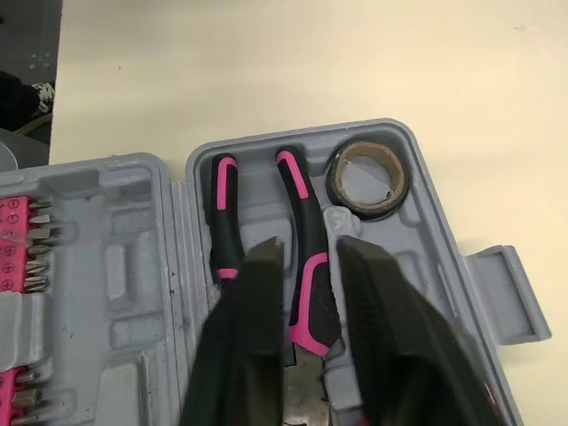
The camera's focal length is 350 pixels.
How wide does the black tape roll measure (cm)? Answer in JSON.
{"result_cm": 4.1}
